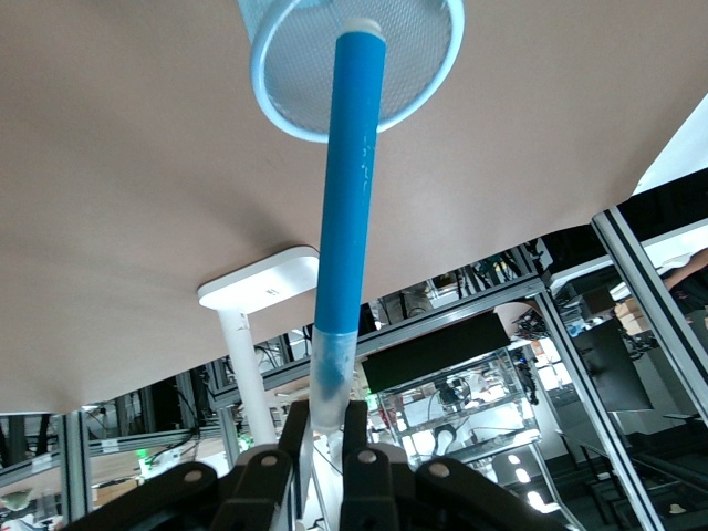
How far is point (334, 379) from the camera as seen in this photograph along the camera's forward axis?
13.8cm

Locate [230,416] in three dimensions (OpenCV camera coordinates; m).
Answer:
(-0.468, 0.555, 1.584)

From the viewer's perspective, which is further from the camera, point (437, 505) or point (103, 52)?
point (103, 52)

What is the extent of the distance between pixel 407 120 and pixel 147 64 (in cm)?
20.6

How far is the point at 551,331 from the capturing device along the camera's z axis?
133.3 cm

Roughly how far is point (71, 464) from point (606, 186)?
1279mm

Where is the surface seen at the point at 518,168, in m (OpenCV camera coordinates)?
(0.195, -0.119, 0.515)

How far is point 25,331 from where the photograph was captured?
19.93 inches

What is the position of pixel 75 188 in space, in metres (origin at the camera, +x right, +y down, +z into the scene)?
(-0.212, -0.059, 0.320)

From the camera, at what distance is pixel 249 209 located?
41.9 centimetres

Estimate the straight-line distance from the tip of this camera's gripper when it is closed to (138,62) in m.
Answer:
0.227

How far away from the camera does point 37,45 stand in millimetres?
220

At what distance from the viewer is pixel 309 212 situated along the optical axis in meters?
0.460

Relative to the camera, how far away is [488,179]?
51.8 centimetres

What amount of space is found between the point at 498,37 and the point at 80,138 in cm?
30.1

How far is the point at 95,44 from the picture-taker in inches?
8.99

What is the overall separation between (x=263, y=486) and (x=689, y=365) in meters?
0.768

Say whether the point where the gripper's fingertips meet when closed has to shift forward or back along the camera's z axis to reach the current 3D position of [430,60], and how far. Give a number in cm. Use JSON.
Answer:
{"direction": "forward", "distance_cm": 2.8}

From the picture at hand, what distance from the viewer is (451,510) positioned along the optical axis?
0.099 m

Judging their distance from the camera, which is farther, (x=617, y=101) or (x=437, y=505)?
(x=617, y=101)

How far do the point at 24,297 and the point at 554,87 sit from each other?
0.561 metres

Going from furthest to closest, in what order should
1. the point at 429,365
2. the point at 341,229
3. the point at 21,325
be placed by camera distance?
the point at 429,365, the point at 21,325, the point at 341,229

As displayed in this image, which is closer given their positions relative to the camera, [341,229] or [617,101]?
[341,229]

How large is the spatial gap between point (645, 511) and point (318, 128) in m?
1.317

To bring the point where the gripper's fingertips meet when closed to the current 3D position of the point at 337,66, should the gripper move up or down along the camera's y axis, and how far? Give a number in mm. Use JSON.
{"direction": "up", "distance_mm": 115}

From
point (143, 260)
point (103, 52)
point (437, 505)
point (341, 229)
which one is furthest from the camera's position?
point (143, 260)

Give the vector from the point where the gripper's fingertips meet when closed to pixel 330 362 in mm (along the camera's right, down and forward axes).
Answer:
(2, -30, -29)
